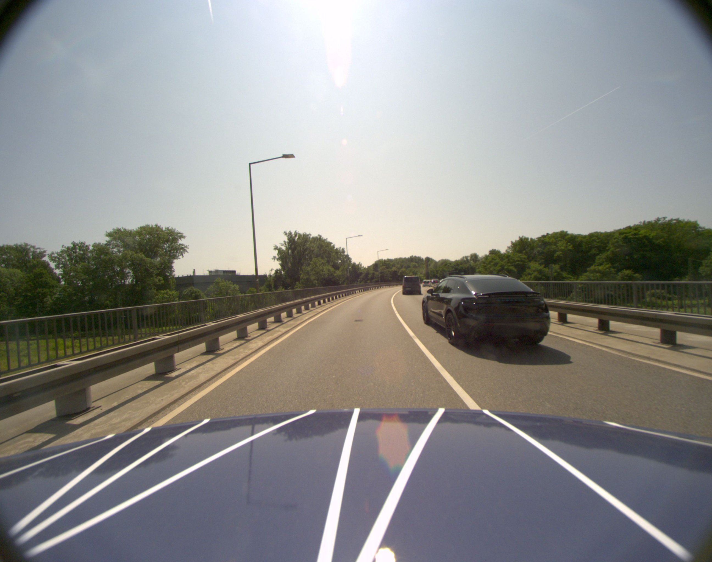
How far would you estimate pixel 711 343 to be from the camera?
3963 mm

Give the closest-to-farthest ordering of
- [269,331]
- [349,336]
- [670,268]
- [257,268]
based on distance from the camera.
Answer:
1. [349,336]
2. [269,331]
3. [257,268]
4. [670,268]

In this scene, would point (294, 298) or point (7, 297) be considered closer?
point (294, 298)

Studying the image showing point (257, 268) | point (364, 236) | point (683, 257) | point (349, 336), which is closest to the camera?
point (349, 336)

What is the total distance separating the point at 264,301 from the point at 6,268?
406ft

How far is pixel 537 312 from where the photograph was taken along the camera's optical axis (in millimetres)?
3908

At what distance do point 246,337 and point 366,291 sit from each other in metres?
27.8

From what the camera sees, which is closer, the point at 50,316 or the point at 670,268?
the point at 670,268

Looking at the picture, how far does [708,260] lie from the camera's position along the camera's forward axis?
205 ft

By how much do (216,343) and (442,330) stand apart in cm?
532

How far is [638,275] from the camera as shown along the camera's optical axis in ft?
209

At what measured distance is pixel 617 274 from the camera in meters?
73.3

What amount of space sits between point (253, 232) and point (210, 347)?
10.5m

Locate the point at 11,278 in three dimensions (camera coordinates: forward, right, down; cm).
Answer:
(7817, -10815, -181)

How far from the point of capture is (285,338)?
7651 mm

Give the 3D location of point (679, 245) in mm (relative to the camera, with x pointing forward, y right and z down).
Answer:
(78151, 100618, -11965)

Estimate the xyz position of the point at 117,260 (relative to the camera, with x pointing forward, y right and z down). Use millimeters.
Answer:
(77937, -74650, -7207)

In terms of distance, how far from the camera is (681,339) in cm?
436

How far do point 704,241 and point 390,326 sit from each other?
426 ft

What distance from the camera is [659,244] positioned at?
7157cm

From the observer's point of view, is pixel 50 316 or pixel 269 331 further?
pixel 50 316

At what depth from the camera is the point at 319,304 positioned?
15969mm

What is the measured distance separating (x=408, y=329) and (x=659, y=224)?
113012mm
